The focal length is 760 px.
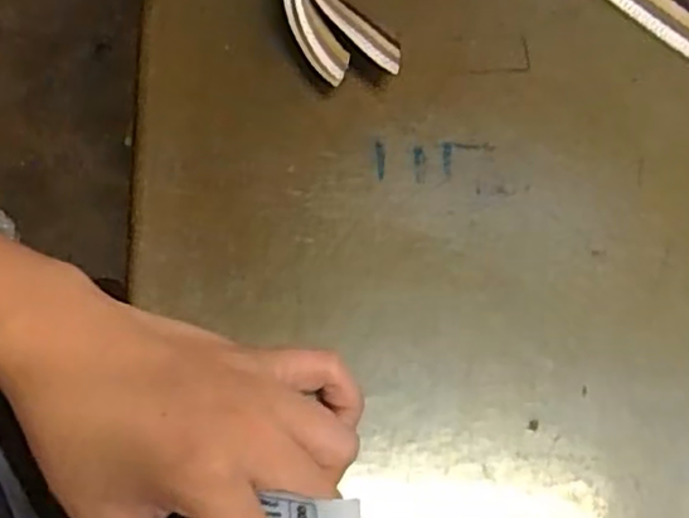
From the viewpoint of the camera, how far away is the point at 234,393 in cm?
25.6

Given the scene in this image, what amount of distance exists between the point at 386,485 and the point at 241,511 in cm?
6.9

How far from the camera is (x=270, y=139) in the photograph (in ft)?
1.08

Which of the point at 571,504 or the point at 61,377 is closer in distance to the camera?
the point at 61,377

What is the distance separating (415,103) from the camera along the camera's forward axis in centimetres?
33.9

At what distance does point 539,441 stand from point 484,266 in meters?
0.07

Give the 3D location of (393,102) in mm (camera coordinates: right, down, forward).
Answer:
(22, -70, 339)

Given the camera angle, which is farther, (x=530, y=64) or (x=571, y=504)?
(x=530, y=64)

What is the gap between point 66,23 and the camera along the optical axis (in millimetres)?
1153

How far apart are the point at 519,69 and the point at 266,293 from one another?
0.510 feet

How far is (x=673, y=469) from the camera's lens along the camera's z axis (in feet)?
0.98

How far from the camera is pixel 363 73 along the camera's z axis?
0.34 metres

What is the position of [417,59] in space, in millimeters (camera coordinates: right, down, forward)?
(33, -91, 346)

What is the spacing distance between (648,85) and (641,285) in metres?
0.10

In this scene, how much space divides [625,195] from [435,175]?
0.275ft

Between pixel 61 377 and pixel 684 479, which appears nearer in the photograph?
pixel 61 377

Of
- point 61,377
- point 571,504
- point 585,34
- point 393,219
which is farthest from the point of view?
point 585,34

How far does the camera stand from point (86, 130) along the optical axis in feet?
3.77

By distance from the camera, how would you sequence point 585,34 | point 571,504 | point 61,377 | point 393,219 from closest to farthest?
point 61,377, point 571,504, point 393,219, point 585,34

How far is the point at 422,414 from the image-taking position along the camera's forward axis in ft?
0.97

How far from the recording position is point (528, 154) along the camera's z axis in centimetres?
33.7

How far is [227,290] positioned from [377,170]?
3.26 inches

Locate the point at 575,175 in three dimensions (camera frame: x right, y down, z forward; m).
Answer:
(0.101, -0.037, 0.337)
